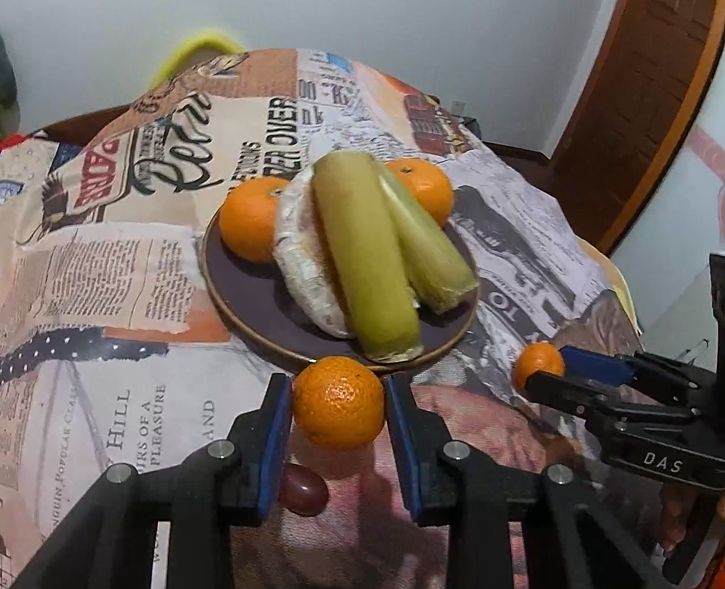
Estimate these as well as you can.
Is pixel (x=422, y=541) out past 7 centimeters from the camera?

Yes

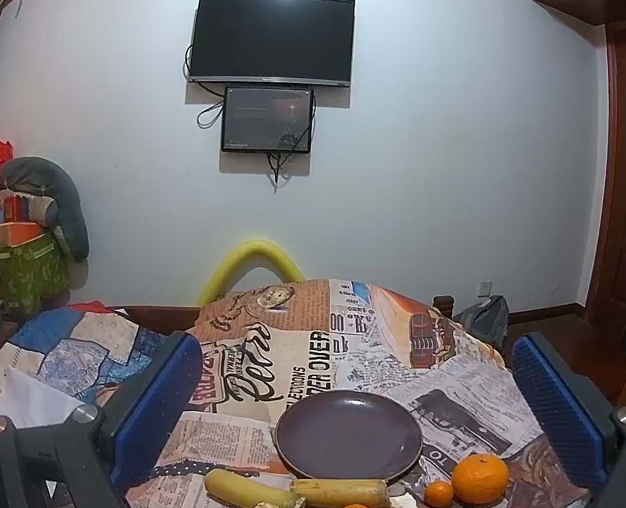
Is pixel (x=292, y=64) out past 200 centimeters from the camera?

No

